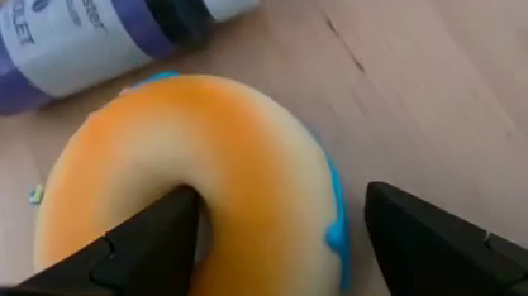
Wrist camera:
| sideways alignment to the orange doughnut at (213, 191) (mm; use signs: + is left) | 19 |
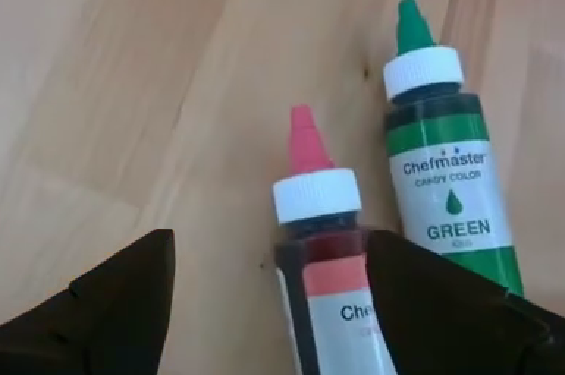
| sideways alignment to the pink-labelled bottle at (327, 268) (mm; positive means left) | -21 |
